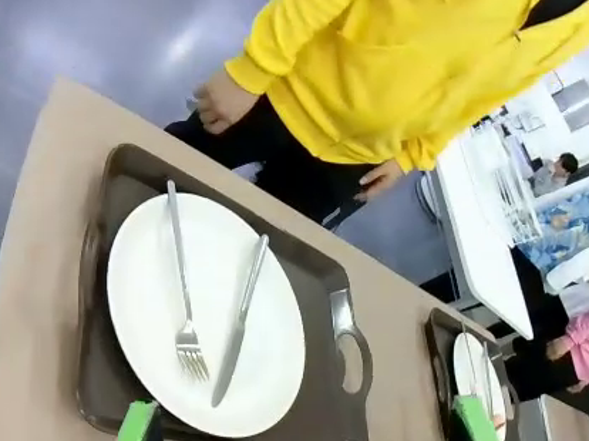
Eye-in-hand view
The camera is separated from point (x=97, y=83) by one thousand six hundred twenty-six millimetres.
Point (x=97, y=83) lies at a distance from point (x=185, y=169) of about one thousand two hundred thirty-seven millimetres.
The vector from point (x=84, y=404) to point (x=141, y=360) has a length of sixty-five millimetres.
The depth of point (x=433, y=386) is eight hundred fifty-three millimetres.
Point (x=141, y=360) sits four hundred seven millimetres from the camera.
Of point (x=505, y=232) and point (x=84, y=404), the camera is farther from point (x=505, y=232).
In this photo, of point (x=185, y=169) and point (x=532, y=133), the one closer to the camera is point (x=185, y=169).
